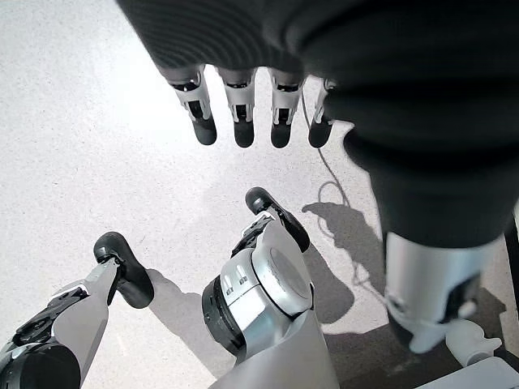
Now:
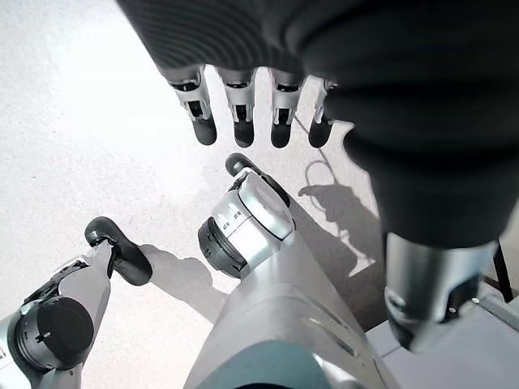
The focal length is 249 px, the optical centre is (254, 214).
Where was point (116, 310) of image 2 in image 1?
[110, 329]
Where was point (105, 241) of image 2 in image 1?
[112, 260]
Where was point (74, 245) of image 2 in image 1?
[81, 256]
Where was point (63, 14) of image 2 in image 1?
[112, 33]
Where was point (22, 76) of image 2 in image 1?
[62, 85]
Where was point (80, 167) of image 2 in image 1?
[102, 180]
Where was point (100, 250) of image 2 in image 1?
[105, 270]
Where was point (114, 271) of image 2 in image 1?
[117, 291]
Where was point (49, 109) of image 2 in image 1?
[82, 120]
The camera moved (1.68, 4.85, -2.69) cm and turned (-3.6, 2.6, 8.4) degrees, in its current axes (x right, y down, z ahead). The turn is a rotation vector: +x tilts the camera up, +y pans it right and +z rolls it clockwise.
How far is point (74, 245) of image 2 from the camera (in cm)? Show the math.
In image 1: (81, 256)
Lens distortion: small
With the camera's turn undone = (81, 256) rotated by (3.6, -2.6, -8.4) degrees = (73, 267)
Shift in y = 267 − 245 = 22 px
Pixels from centre = 267 − 214 = 53 px
Depth = (focal length × move down − pixels from centre × move ahead) / shift = (249 × 4.85 − 53 × (-2.69)) / 22 = (1207.65 − (-142.57)) / 22 = 1350.22 / 22 = 61.4 cm
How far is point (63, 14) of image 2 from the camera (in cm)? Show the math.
In image 1: (112, 33)
Lens distortion: too large to triangulate
Estimated depth ≈ 53.6 cm
